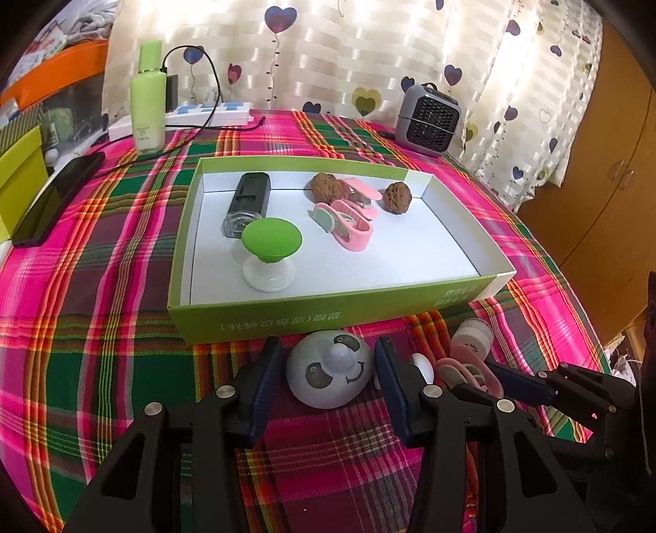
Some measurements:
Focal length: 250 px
**Question:** depth of the green bottle @ x=146, y=115
Report lengths in centimetres.
**Answer:** 19.5 centimetres

**Question:** Give me the difference in range between the green knob @ x=272, y=242 and the panda-faced white disc @ x=330, y=375, the first being farther. Report lengths in centimetres.
**Answer:** 2.7 centimetres

**Question:** Identify the one closer to the camera: the grey mini heater @ x=429, y=119 or the spot at pixel x=326, y=228.
**Answer:** the spot at pixel x=326, y=228

**Question:** For this image, determine the depth of the green-and-white box @ x=312, y=318. Report lengths in centimetres.
**Answer:** 12.3 centimetres

**Question:** For this photo, is the spot at pixel x=515, y=154 or the spot at pixel x=336, y=365 closer to the camera?
**Answer:** the spot at pixel x=336, y=365

**Question:** For the log: distance between the green knob @ x=272, y=242 and the green-and-white box @ x=312, y=318? Report lengths in centimetres.
**Answer:** 4.6 centimetres

